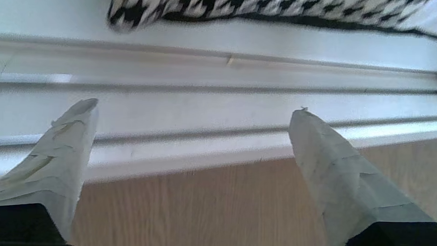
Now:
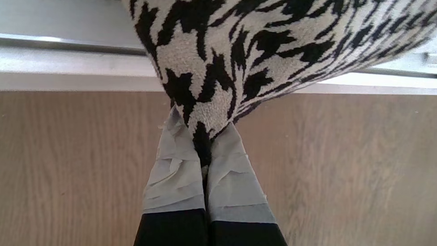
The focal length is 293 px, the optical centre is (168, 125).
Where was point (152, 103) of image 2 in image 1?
[171, 176]
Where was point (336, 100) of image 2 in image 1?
[358, 149]
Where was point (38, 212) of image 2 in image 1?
out of view
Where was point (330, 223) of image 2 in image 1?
out of view
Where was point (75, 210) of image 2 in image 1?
out of view
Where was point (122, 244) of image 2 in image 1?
out of view
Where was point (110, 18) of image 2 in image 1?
[129, 108]
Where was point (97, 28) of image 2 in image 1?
[116, 119]
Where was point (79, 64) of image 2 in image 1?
[100, 156]
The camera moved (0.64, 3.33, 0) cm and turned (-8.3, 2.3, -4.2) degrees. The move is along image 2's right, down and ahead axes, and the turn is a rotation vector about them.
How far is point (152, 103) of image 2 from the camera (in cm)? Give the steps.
Match in image 1: (171, 176)
Lens distortion: small
Corrected for the turn = (171, 176) rotated by (8.3, -2.3, 4.2) degrees = (157, 133)
Disparity in y = 133 - 103 = 30 px
Pixels from centre = 133 - 125 = 8 px
Depth = (focal length * move down - pixels from centre * move ahead) / disparity = (293 * 3.33 - 8 * 0) / 30 = (975.69 - 0) / 30 = 975.69 / 30 = 32.5 cm
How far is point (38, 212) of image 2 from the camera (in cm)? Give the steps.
Match in image 1: out of view, so can't triangulate
Depth ~ 29.3 cm
